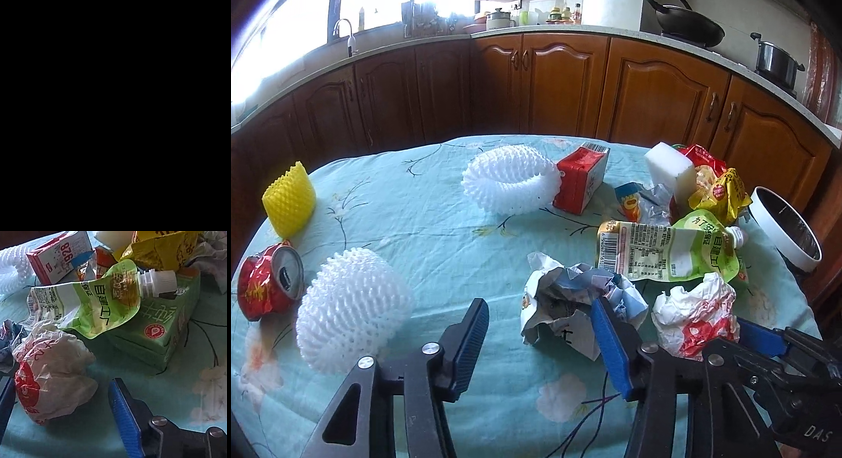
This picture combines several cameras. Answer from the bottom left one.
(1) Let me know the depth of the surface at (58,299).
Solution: Along the camera's viewing axis, the surface at (58,299) is 15.2cm out.
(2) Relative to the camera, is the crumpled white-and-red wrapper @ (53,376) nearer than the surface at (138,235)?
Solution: Yes
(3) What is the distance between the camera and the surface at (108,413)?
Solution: Relative to the camera, the surface at (108,413) sits at a depth of 12.6cm.
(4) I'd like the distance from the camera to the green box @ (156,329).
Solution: From the viewpoint of this photo, the green box @ (156,329) is 12.6cm away.
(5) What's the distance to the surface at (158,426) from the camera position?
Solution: Relative to the camera, the surface at (158,426) sits at a depth of 8.1cm.
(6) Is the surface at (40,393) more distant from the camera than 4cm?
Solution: Yes
